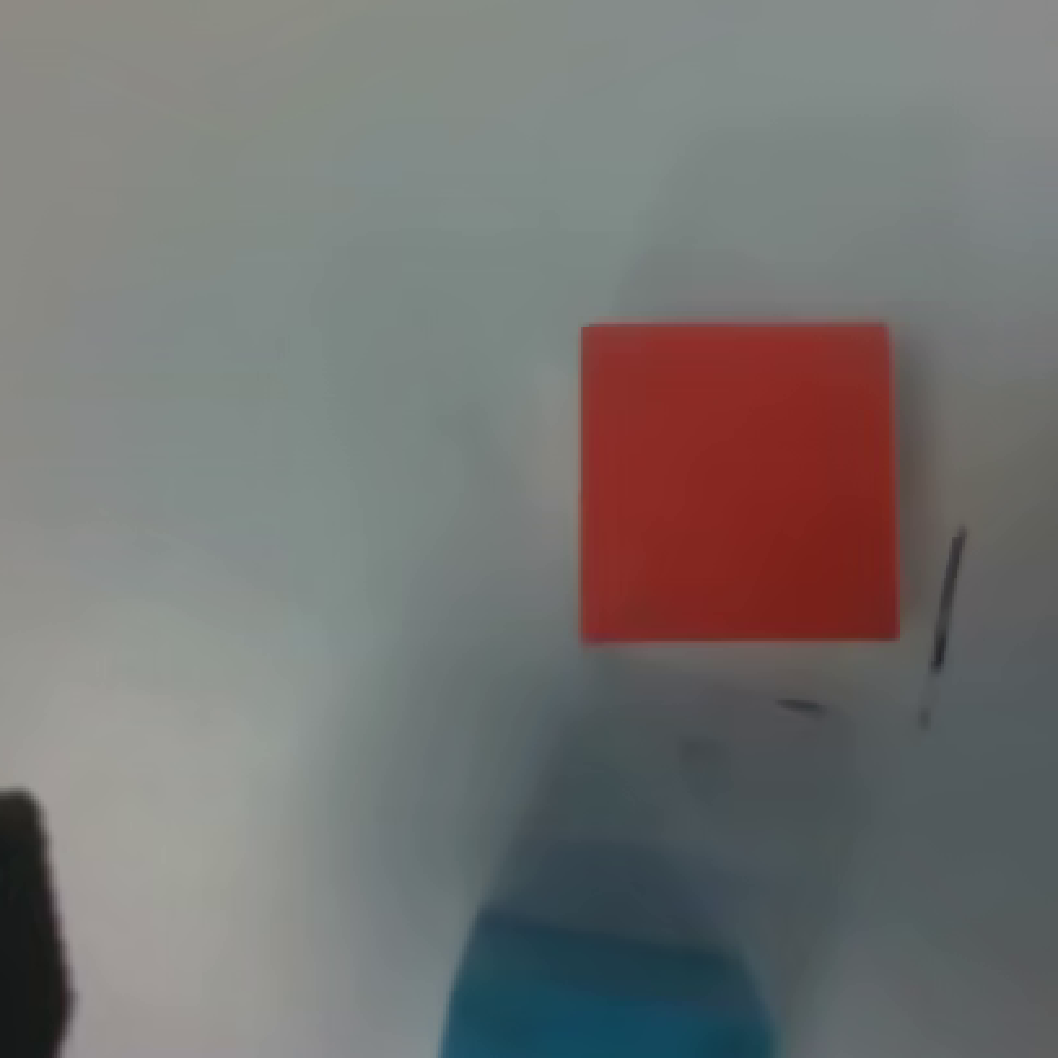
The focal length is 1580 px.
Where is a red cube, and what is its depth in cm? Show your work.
Pixel: (737, 486)
Opposite edges: (740, 322), (740, 641)
Span in the image = 641 - 322 = 319 px
Real span ~ 4.0 cm
Distance = focal length * real span / span in the image = 1580 * 4.0 / 319 = 19.8 cm
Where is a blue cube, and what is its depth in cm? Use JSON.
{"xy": [610, 997], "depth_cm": 19.0}
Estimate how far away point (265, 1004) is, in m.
0.223
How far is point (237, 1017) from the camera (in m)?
0.223
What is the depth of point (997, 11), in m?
0.243
